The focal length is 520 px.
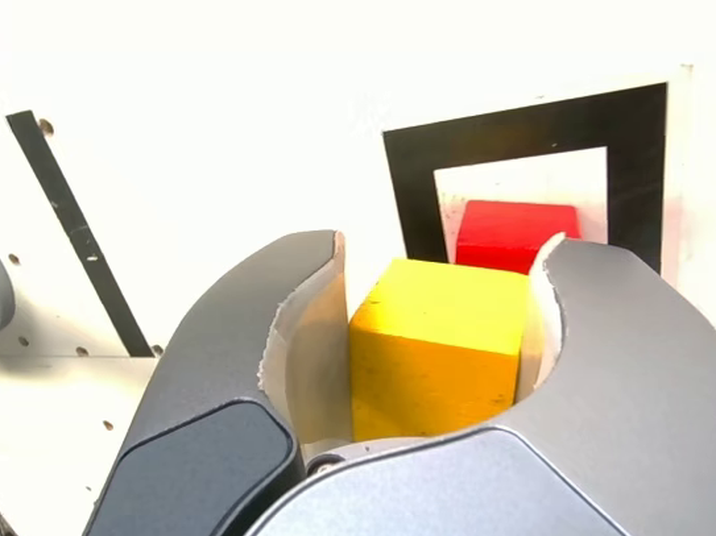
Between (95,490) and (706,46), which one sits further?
(95,490)

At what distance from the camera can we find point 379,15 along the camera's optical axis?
0.608 ft

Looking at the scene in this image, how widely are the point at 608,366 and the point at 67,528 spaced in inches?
21.85

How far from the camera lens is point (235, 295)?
94 mm

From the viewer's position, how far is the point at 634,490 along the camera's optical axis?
54 millimetres

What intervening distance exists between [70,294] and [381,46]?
9.33 inches

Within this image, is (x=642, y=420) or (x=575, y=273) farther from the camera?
(x=575, y=273)

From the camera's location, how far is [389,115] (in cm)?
20.1

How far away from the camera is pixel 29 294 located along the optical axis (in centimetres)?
31.8

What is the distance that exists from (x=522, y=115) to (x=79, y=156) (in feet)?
0.687

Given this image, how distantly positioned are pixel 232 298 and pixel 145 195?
18.5 centimetres

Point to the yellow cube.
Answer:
(439, 348)

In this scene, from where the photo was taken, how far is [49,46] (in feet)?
0.754

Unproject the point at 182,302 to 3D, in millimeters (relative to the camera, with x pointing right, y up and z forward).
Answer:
(-97, -19, 282)

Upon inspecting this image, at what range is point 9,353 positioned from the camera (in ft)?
1.170

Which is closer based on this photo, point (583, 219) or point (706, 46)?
point (706, 46)

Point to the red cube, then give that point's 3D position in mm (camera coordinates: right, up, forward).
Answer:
[509, 235], at (51, 11, 174)

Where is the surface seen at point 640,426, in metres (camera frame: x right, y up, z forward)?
(0.034, -0.019, 0.061)

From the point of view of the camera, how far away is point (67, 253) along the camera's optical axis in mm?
290
